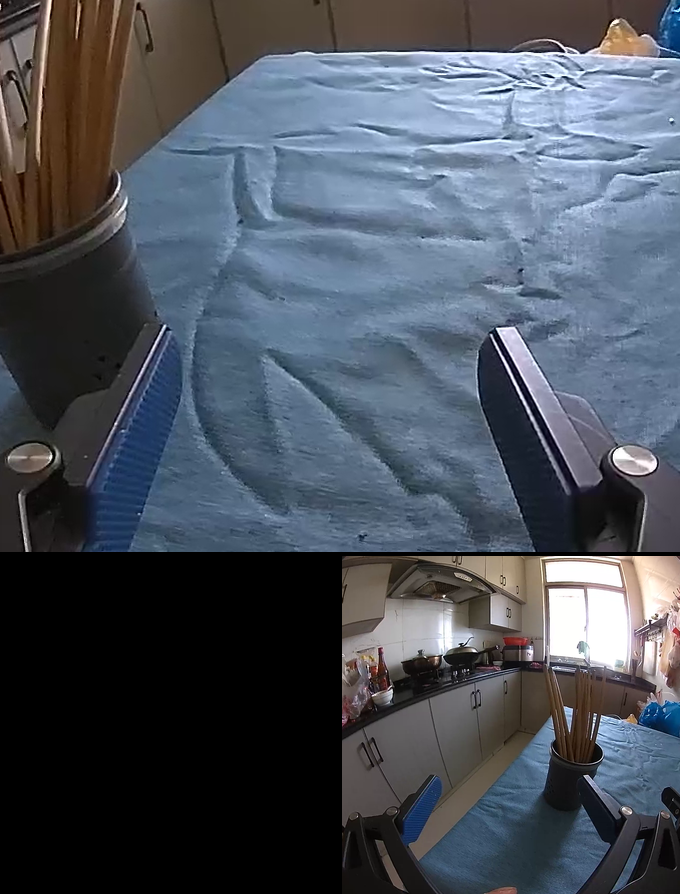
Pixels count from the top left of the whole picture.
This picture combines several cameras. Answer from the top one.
How far are the holder located at (49, 287) and the point at (288, 237) from each other? Roughly is fine. Don't use digits. eighteen centimetres
How much farther from the viewer is the point at (464, 247) than the point at (439, 456)? Roughly is fine. Don't use digits. ten centimetres
For the holder located at (49, 287) and the point at (98, 446), how much farther from the camera is the first? Roughly is fine. Don't use digits. twelve centimetres
